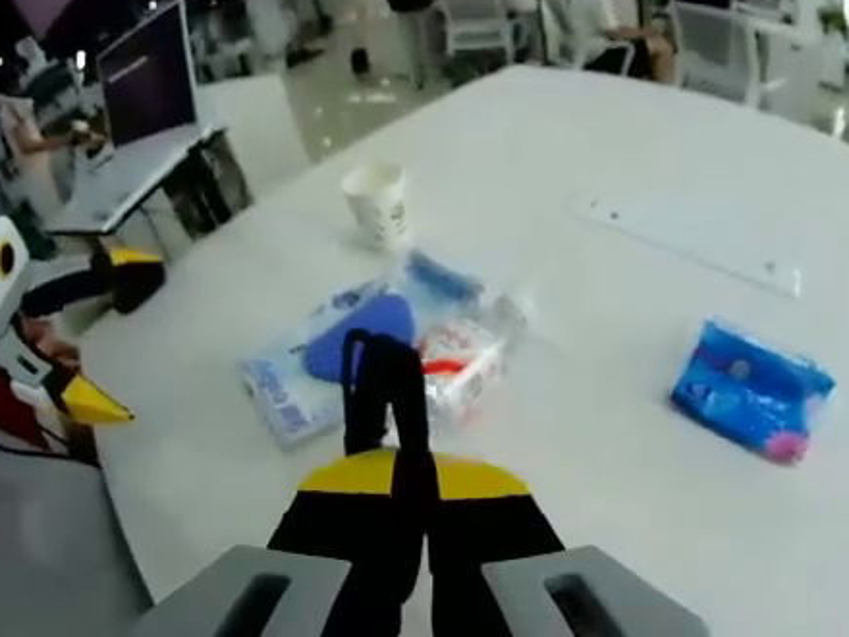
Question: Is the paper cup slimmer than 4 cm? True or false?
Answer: False

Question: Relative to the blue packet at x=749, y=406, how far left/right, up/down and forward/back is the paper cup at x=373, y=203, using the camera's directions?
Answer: 28.2 cm left, 16.8 cm up and 21.5 cm forward

